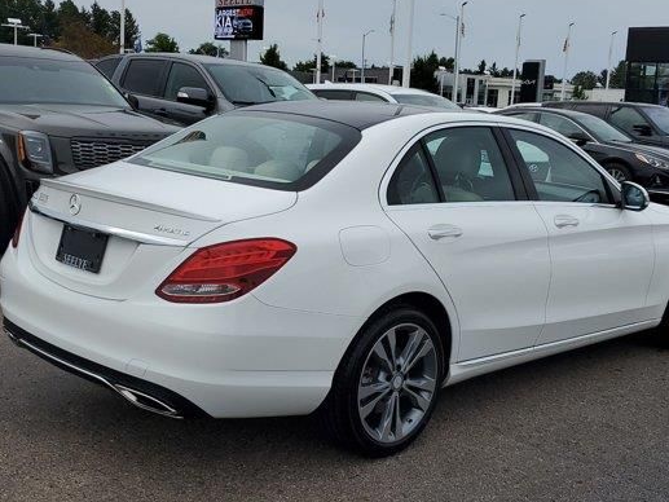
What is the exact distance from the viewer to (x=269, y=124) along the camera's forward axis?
4418mm

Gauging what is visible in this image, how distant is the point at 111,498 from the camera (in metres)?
3.38

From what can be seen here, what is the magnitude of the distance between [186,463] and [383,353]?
959mm

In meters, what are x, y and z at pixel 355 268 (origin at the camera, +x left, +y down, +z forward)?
(-0.08, 0.07, 3.54)

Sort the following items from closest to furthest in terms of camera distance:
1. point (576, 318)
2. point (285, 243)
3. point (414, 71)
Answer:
point (285, 243)
point (576, 318)
point (414, 71)

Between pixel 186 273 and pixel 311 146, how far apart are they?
105 centimetres

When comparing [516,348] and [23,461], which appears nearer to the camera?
[23,461]

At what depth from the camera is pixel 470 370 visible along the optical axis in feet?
13.9

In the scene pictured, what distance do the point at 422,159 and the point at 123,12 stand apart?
160 feet

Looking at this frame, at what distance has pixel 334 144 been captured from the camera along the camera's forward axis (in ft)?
13.1

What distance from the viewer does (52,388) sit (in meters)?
4.52

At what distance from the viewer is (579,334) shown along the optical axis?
4890 millimetres

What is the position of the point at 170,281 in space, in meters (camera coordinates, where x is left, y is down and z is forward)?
(0.62, 0.11, 3.31)

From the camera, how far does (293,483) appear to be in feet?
11.8

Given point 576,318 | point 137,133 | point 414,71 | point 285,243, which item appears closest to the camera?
point 285,243

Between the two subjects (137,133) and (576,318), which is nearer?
(576,318)

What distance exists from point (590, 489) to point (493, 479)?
1.34ft

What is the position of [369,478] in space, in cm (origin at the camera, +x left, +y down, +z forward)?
(-15, 96, 367)

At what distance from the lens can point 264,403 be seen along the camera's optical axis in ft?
11.1

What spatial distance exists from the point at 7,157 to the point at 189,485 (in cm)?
471

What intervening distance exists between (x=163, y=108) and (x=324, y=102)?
6.69m

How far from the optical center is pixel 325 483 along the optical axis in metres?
3.61
